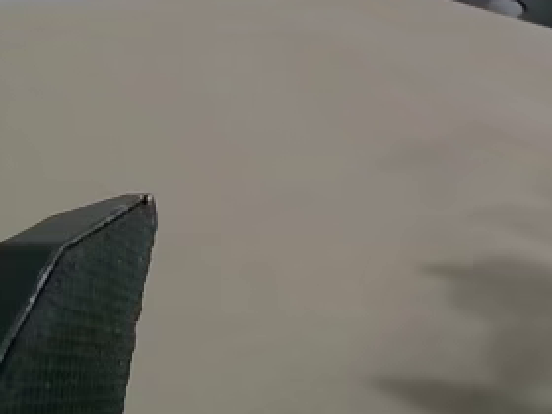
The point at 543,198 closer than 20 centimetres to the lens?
Nope
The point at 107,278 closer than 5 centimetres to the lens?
Nope
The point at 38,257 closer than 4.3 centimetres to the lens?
Nope
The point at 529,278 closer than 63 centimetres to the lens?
Yep
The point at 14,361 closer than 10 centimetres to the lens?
Yep
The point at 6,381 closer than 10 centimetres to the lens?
Yep
